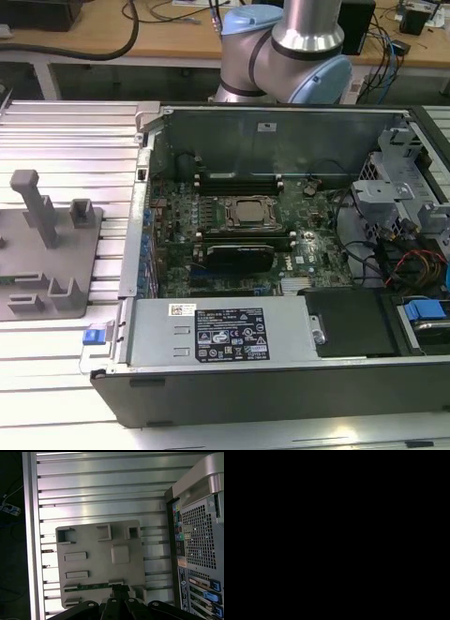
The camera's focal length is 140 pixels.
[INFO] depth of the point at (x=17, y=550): 46.1 in
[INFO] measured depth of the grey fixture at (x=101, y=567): 13.9 in
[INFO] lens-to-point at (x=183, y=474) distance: 14.7 in
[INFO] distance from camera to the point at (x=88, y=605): 4.1 in
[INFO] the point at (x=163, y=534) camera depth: 14.5 in
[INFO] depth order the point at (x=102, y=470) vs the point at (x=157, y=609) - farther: The point at (x=102, y=470)
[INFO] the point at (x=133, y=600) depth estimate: 4.6 in
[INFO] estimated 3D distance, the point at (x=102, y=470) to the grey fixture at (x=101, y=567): 10.2 in
